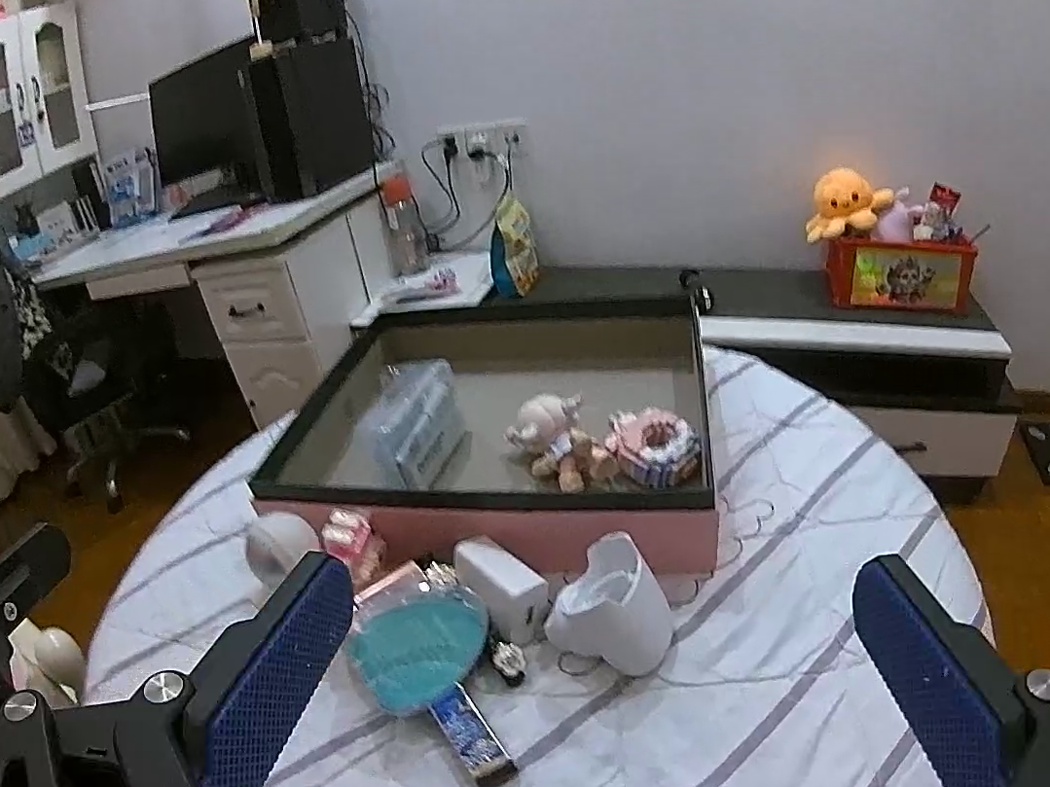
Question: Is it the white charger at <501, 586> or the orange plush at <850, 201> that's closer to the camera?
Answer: The white charger is the nearer one.

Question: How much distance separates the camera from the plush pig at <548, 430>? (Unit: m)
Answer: The depth is 0.388 m.

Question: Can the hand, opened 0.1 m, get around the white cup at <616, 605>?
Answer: Yes

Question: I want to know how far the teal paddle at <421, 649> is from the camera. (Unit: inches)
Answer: About 10.3 in from the camera.

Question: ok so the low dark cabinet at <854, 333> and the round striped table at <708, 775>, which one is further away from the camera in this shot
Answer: The low dark cabinet is the more distant one.

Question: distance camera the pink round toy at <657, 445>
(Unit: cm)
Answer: 39.0 cm.

